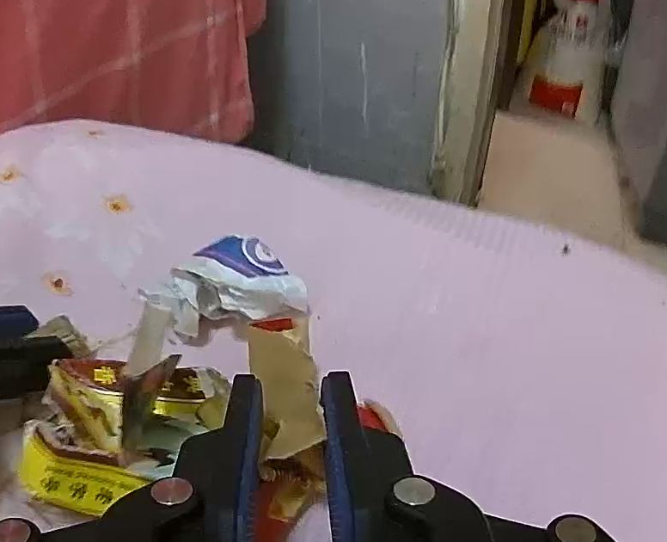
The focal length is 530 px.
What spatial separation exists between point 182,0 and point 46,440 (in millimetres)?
428

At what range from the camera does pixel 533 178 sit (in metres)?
1.149

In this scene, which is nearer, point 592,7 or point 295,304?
point 295,304

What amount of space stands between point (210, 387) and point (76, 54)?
1.051 feet

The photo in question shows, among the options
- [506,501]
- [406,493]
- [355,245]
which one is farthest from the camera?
[355,245]

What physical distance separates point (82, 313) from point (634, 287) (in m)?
0.221

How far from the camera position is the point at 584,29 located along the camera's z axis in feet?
3.933

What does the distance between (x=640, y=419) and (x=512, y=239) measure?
0.313ft

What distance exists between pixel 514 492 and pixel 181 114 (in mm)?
460

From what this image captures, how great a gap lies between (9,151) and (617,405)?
1.005ft

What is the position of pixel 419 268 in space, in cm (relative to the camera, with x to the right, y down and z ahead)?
(3.3, -0.1, 20.1)

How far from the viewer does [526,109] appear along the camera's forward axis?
1391mm

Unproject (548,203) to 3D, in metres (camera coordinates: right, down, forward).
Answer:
(0.472, -0.143, 1.083)

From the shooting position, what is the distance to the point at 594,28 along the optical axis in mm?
1194

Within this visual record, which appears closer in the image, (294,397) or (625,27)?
(294,397)

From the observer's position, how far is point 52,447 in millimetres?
102

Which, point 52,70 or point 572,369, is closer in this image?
point 572,369

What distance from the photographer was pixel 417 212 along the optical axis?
0.233m

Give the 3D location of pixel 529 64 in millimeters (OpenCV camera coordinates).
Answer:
(565, -575, 1347)

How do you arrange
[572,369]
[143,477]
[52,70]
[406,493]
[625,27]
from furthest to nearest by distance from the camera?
[625,27] → [52,70] → [572,369] → [143,477] → [406,493]

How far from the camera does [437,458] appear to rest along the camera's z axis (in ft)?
0.465

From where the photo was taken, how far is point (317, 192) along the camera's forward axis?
0.238 metres

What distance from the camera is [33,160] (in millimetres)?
239
